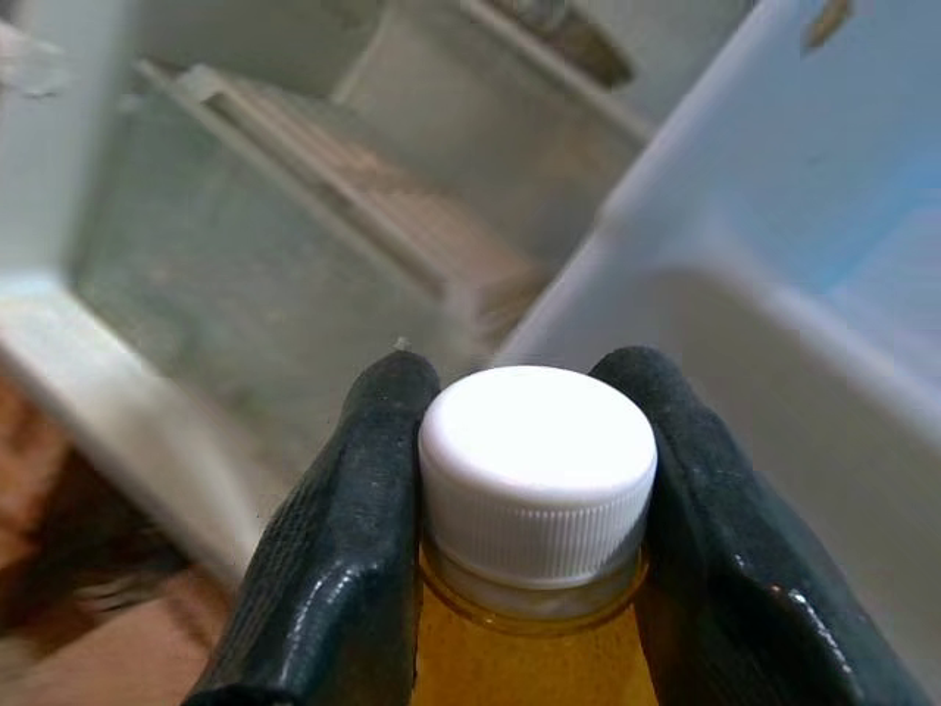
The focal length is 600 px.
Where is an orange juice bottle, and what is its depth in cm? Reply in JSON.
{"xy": [537, 455], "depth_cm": 6.5}
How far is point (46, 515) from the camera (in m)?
0.53
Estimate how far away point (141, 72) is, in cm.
45.2
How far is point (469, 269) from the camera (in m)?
0.43
